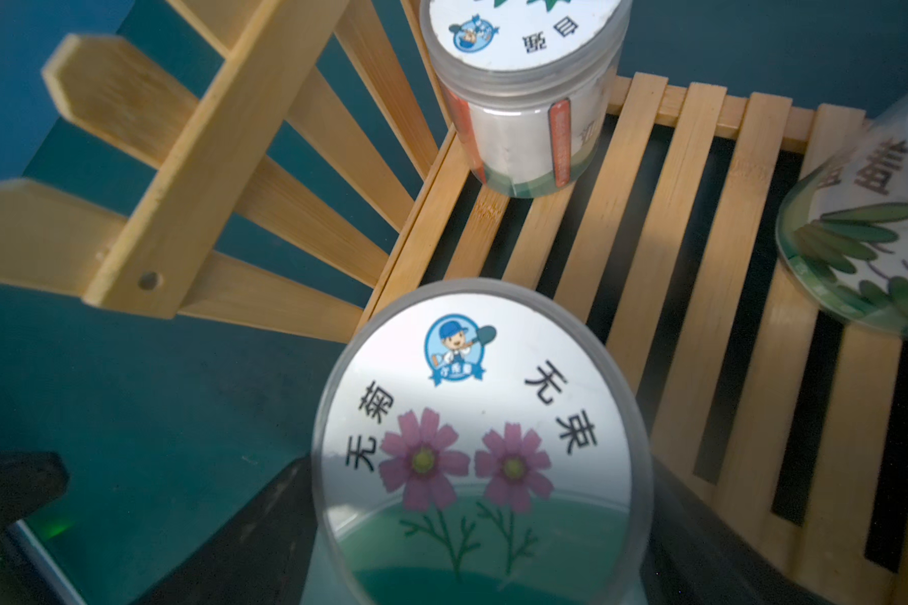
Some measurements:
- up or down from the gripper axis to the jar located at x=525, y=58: Up.
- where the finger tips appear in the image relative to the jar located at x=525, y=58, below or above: Below.
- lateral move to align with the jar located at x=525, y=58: Right 2.3 cm.
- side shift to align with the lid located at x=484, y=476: Right 0.5 cm.
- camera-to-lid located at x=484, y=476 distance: 7.8 cm.
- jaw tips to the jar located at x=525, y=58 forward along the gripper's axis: 8.5 cm.
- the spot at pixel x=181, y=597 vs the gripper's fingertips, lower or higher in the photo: Lower.
